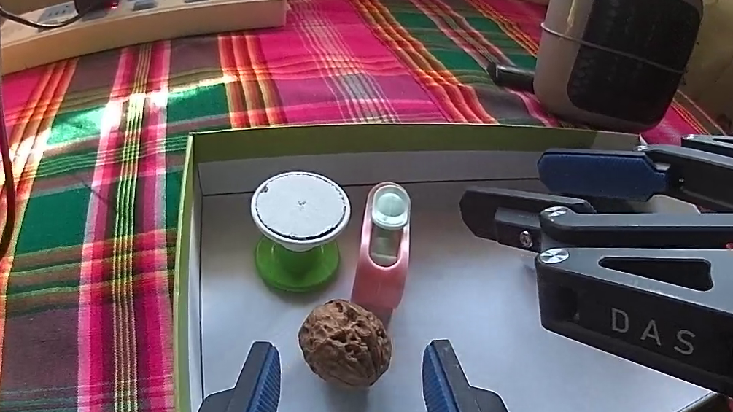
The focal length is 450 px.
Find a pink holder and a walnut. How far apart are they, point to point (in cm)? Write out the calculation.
Pink holder: at (384, 258), depth ~ 15.9 cm
Walnut: at (343, 340), depth ~ 13.3 cm
Difference in the image plane ~ 2.8 cm
Depth difference = 15.9 - 13.3 = 2.6 cm
Total distance = sqrt(difference in the image plane**2 + depth difference**2) = sqrt(2.8**2 + 2.6**2) = 3.8 cm
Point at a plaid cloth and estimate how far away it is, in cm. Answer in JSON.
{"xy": [103, 133], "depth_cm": 22.0}
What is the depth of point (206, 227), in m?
0.18
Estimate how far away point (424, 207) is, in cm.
20.4
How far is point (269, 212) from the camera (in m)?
0.15
